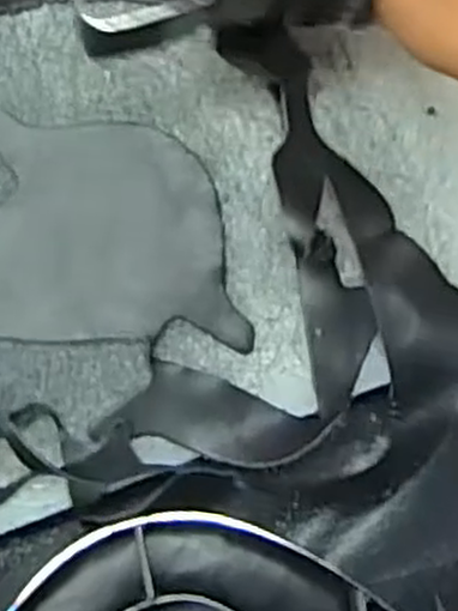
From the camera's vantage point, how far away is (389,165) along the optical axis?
443mm

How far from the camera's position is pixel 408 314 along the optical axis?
431mm

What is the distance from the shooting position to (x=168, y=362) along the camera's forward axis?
1.374 ft

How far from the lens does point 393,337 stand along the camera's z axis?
430 mm

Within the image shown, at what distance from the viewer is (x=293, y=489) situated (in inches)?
18.07

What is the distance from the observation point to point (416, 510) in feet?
1.50

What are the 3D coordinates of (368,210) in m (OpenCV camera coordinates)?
(0.065, -0.044, 0.433)

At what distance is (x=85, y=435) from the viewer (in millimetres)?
409

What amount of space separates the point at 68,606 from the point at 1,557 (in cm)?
4.2

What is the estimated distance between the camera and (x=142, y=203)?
41.9cm

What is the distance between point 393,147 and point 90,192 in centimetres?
14.5

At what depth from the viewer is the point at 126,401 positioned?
16.28 inches

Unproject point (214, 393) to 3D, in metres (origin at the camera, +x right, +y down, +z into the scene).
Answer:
(-0.007, 0.040, 0.419)

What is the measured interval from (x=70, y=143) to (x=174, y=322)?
9.5 cm

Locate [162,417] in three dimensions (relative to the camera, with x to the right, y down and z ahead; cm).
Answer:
(-3.0, 5.1, 41.3)

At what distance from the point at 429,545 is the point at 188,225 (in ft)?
0.64

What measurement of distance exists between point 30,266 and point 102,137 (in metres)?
0.07

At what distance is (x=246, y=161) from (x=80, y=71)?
0.286 ft
